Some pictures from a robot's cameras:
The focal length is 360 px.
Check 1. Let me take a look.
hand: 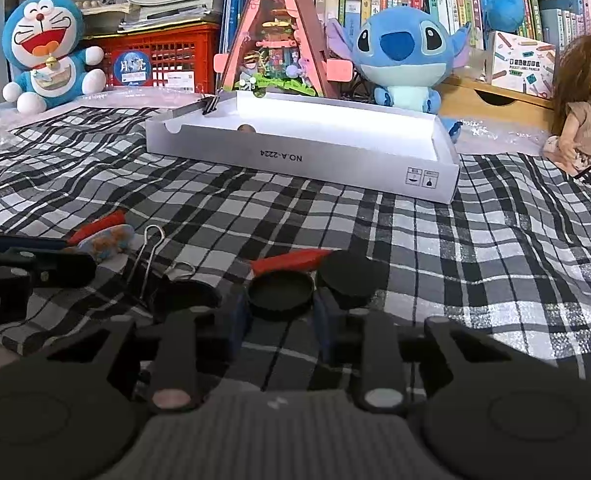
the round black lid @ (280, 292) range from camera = 15.0 cm.
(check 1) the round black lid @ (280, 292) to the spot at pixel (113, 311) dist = 8.6 cm.
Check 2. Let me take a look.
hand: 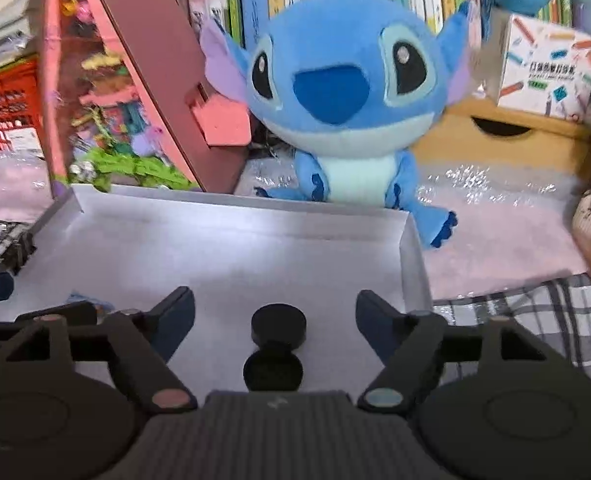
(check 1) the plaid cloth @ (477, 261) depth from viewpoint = 21.6 cm.
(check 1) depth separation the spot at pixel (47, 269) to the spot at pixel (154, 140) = 19.8 cm.
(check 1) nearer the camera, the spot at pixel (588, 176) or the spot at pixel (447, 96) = The spot at pixel (588, 176).
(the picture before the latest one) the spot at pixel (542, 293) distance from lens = 17.5 cm.
